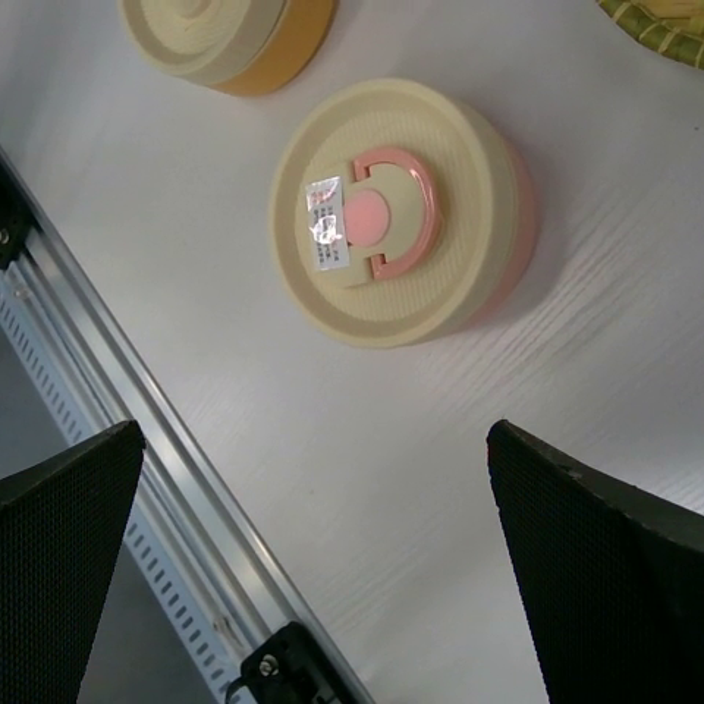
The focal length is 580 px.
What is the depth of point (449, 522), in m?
0.31
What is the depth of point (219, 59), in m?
0.30
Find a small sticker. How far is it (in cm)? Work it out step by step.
Pixel: (323, 194)
Edges: (323, 181), (332, 268)
Size in the image = sqrt((332 - 323)**2 + (268 - 181)**2) = 87 px
Physical size ~ 4.0 cm
Depth = focal length * physical size / size in the image = 580 * 4.0 / 87 = 26.7 cm
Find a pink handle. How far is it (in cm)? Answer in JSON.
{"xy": [386, 270], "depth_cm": 24.9}
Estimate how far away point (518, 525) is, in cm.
12.9
